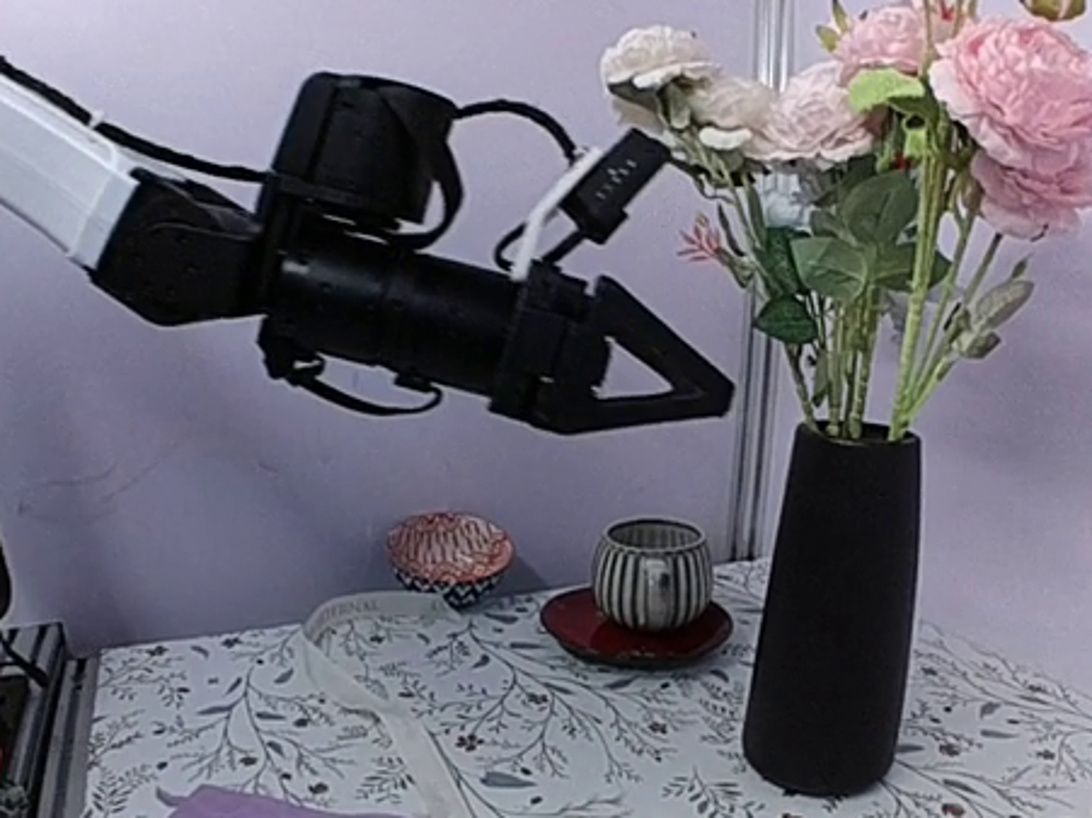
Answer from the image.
With the camera held level facing south, which way from centre lies the black vase, east or west?
West.
From the camera's viewpoint, would 'go right of the black vase' be a good hint for finding the striped cup?
No.
